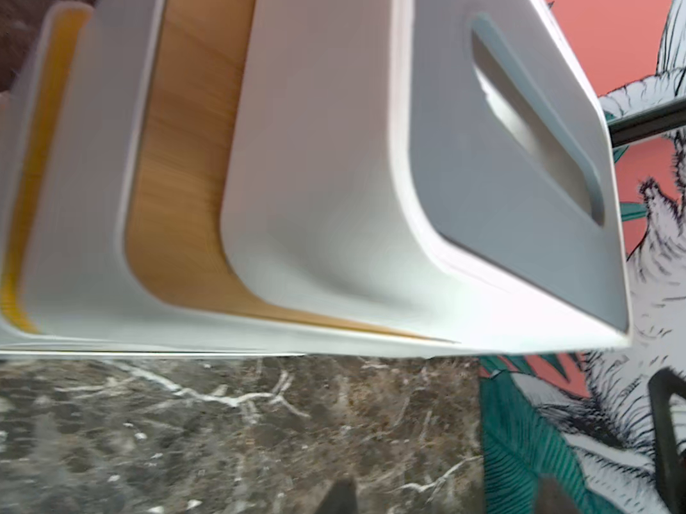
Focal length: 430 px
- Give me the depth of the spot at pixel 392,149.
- Approximately 3.2 inches
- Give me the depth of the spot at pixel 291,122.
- Approximately 4.3 inches
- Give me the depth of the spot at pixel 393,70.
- Approximately 3.4 inches
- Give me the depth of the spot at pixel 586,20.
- Approximately 19.4 inches
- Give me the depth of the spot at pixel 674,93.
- Approximately 22.7 inches
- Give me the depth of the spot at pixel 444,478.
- Approximately 23.7 inches
